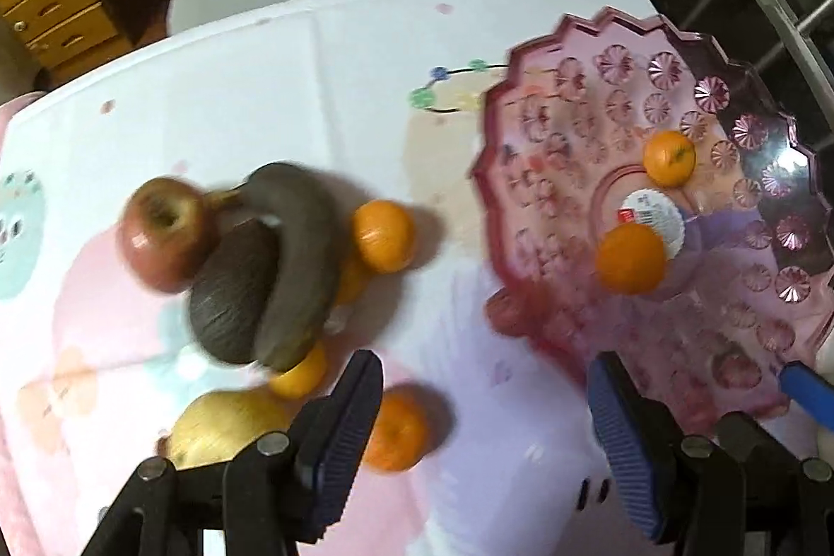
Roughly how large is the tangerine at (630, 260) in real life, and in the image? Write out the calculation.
True span ≈ 4.0 cm
Edges: (624, 294), (638, 224)
Apparent span = √((638 − 624)² + (294 − 224)²) = 71 px
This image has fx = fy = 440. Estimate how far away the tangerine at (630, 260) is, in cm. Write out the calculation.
Depth = focal length × true span ÷ apparent span = 440 × 4.0 ÷ 71 = 24.8 cm
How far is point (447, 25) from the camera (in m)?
0.309
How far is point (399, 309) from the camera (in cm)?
25.0
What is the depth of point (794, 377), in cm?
17.0
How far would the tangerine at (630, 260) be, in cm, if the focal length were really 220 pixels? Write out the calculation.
Depth = focal length × true span ÷ apparent span = 220 × 4.0 ÷ 71 = 12.4 cm
